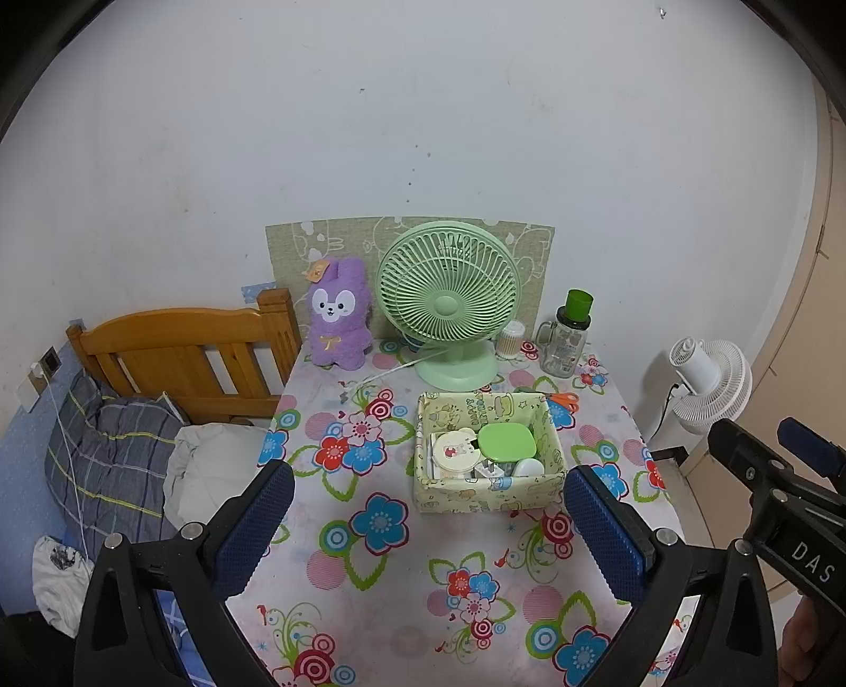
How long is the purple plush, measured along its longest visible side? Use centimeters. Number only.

21.4

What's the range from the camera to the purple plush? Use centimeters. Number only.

60.2

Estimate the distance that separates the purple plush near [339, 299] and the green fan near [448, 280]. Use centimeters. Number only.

26.4

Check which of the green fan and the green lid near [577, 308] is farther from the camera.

green lid

